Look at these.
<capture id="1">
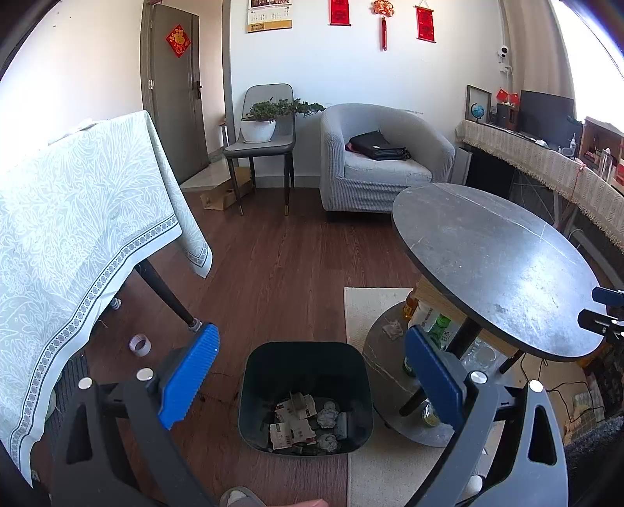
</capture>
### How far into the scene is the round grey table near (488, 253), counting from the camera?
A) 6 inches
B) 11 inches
B

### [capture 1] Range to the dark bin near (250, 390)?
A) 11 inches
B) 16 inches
B

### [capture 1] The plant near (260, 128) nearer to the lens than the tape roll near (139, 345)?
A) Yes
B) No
B

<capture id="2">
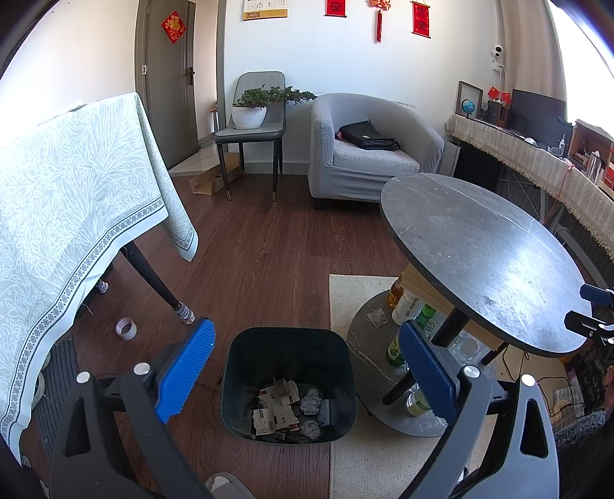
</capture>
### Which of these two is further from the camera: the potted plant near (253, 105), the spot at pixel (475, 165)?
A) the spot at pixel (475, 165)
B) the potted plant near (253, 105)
A

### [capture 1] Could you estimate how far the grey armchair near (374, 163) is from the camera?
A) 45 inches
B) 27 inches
A

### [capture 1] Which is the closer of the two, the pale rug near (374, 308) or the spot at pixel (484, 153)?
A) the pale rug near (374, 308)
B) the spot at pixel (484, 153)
A

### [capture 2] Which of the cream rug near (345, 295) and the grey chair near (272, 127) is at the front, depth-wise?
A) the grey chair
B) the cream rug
B

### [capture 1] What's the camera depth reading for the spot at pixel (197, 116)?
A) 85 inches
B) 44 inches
A

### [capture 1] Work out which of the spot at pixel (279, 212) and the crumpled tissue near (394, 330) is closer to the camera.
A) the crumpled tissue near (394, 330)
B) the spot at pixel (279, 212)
A

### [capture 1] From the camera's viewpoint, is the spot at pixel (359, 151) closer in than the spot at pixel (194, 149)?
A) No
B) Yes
B

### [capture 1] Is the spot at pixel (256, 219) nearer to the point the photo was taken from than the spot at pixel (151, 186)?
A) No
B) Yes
A

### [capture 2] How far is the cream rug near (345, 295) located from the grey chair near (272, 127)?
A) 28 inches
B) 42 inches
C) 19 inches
B

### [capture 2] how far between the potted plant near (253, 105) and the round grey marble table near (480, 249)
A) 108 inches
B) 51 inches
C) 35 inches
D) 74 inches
B

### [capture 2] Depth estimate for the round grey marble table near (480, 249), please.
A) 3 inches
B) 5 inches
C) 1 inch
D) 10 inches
D

